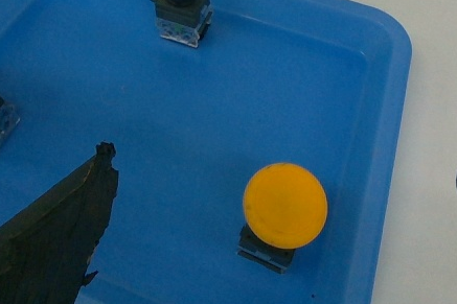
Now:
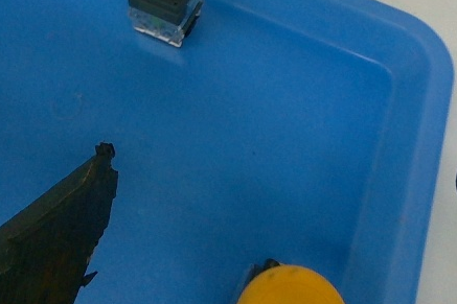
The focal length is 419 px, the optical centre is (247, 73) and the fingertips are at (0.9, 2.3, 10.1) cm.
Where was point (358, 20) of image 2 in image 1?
[335, 16]
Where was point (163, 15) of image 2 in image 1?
[183, 20]
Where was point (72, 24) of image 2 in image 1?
[113, 36]
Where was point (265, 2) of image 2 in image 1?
[262, 10]
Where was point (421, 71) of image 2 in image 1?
[387, 51]
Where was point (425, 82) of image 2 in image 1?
[389, 59]
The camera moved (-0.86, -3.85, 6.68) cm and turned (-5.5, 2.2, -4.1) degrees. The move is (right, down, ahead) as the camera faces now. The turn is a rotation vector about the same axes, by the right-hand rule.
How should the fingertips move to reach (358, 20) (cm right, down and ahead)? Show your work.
In image 1: (335, 16)
Lens distortion: small
Corrected for the turn = (335, 16) rotated by (5.5, -2.2, 4.1) degrees = (325, -19)
Disparity in y = -19 − 20 = -39 px
Pixels from centre = -19 − 73 = -92 px
Depth = (focal length × move down − pixels from centre × move ahead) ÷ disparity = (419 × (-3.85) − (-92) × 6.68) ÷ (-39) = (-1613.15 − (-614.56)) ÷ (-39) = -998.59 ÷ (-39) = 25.6 cm
Right of the camera = (x − centre x) × depth ÷ focal length = (358 − 247) × 25.6 ÷ 419 = 6.8 cm
Down from the camera = (y − centre y) × depth ÷ focal length = (20 − 73) × 25.6 ÷ 419 = -3.2 cm
Offset = (right, down, depth) − fingertips = (6.8, -3.2, 25.6) − (0.9, 2.3, 10.1) = (5.9, -5.5, 15.5) cm
Between the fingers? no
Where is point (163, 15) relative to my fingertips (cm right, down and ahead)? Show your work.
In image 1: (183, 20)
Lens distortion: small
Corrected for the turn = (183, 20) rotated by (5.5, -2.2, 4.1) degrees = (171, -27)
Disparity in y = -27 − 15 = -42 px
Pixels from centre = -27 − 73 = -100 px
Depth = (focal length × move down − pixels from centre × move ahead) ÷ disparity = (419 × (-3.85) − (-100) × 6.68) ÷ (-42) = (-1613.15 − (-668)) ÷ (-42) = -945.15 ÷ (-42) = 22.5 cm
Right of the camera = (x − centre x) × depth ÷ focal length = (163 − 247) × 22.5 ÷ 419 = -4.5 cm
Down from the camera = (y − centre y) × depth ÷ focal length = (15 − 73) × 22.5 ÷ 419 = -3.1 cm
Offset = (right, down, depth) − fingertips = (-4.5, -3.1, 22.5) − (0.9, 2.3, 10.1) = (-5.4, -5.4, 12.4) cm
Between the fingers? no
